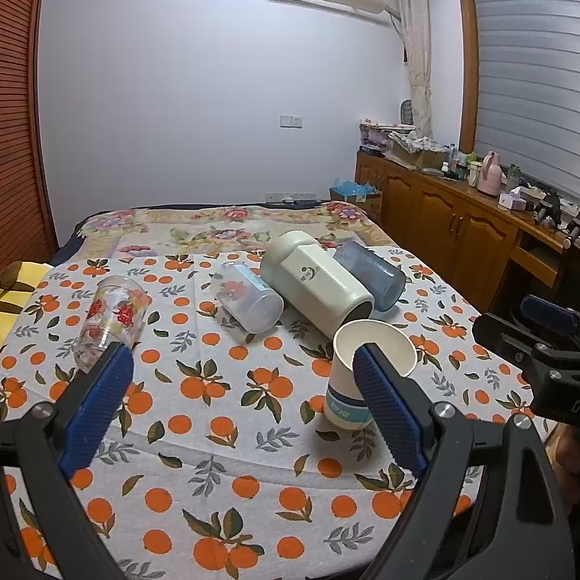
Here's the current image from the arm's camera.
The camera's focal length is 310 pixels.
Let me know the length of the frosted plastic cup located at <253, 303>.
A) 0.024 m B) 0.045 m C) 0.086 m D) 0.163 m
C
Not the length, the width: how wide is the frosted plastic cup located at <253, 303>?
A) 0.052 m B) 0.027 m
A
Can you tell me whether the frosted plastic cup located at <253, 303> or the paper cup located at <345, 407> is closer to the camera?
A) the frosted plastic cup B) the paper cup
B
